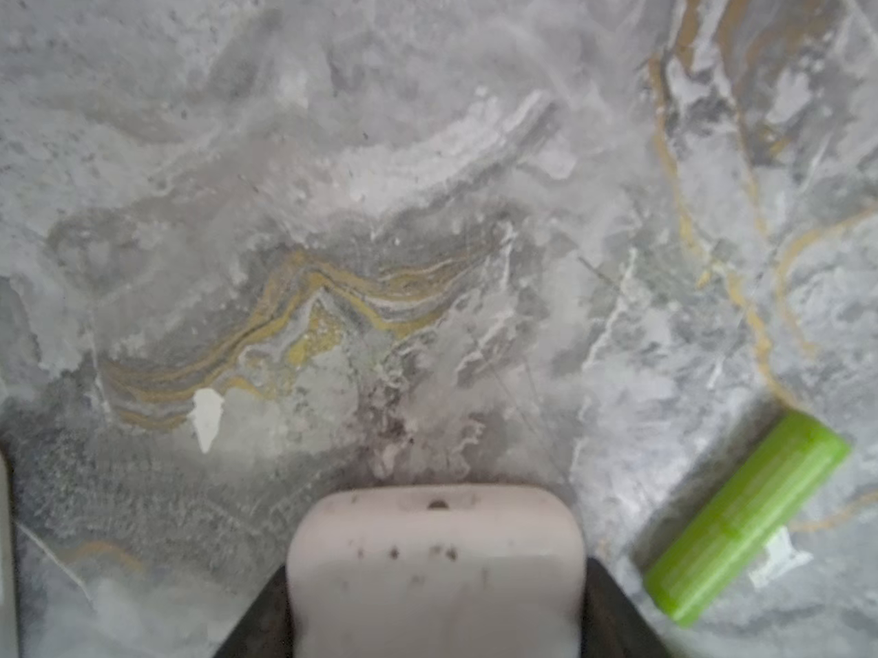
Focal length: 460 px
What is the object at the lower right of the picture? A green cylinder, like a battery
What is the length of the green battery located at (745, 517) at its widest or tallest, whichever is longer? Approx. 4.3 cm
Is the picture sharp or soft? The picture is rather soft and slightly blurry.
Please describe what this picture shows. A grey marble-patterned surface with yellow veins has a small green cylinder lying on it, and a pale rounded gripper part with dark specks sticks in from the bottom edge.
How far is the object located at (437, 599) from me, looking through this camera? Approx. 7.8 cm
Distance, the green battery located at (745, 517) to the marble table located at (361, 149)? Approx. 9.4 cm
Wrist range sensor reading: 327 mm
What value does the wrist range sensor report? 327 mm
